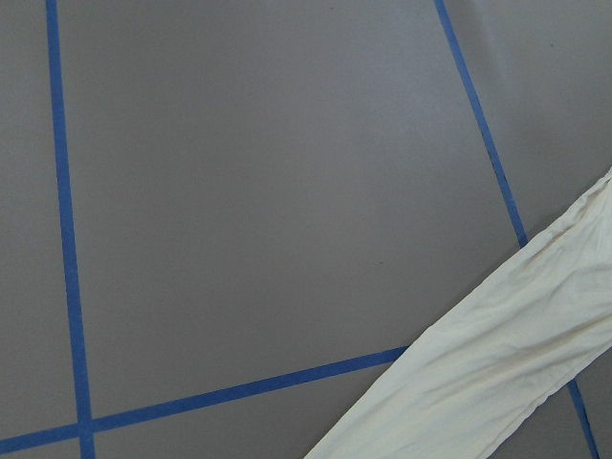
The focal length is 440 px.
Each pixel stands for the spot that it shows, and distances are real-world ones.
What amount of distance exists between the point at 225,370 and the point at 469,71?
0.387 metres

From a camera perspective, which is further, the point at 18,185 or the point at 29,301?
the point at 18,185

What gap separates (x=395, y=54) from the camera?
1.524 ft

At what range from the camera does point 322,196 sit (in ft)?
1.339

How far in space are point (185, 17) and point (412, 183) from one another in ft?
0.909

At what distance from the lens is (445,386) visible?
1.221 ft

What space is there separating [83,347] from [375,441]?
0.240 metres

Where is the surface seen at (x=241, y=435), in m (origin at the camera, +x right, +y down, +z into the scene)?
(-0.050, 0.157, 0.344)

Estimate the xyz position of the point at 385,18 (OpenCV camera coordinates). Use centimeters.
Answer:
(8.5, -22.8, 47.5)

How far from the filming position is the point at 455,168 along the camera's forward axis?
1.432 feet

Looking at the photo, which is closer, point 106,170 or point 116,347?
point 116,347

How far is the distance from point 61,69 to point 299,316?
1.023 feet

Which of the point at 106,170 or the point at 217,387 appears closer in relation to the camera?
the point at 217,387

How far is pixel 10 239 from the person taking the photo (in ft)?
1.176

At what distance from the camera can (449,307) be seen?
39.7cm

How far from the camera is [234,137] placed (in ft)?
1.350

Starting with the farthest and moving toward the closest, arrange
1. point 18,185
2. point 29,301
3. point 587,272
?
point 587,272 → point 18,185 → point 29,301

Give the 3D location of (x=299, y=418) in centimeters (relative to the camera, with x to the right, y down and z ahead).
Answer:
(-0.5, 14.8, 35.3)

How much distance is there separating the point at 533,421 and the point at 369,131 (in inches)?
11.69

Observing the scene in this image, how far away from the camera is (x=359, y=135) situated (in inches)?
16.98

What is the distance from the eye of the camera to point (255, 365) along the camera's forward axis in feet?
1.179

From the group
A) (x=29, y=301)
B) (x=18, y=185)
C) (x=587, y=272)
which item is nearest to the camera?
(x=29, y=301)

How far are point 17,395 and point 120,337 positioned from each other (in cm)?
8.1
